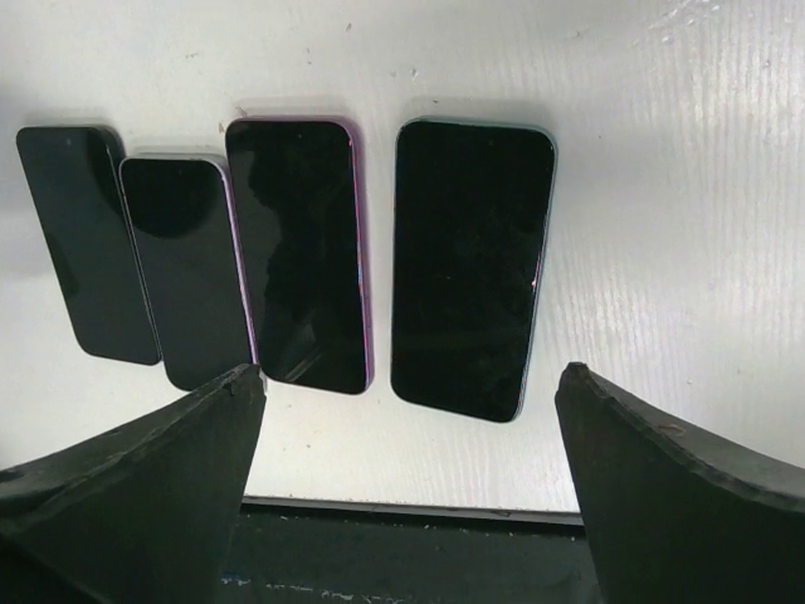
The estimated depth of the phone from the camera is 10 inches.
